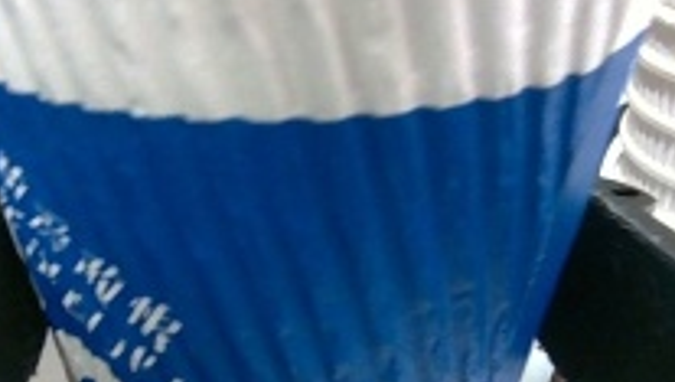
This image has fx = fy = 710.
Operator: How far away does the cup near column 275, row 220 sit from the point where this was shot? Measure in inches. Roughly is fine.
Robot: 3 in
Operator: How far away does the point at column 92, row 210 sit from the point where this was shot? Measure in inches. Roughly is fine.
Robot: 3 in
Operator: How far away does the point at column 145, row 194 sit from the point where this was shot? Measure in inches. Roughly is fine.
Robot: 3 in
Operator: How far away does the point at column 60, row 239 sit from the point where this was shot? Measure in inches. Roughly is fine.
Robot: 3 in
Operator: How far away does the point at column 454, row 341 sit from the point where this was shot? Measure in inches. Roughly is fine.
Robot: 3 in
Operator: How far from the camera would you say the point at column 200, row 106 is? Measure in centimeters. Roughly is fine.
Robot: 6 cm
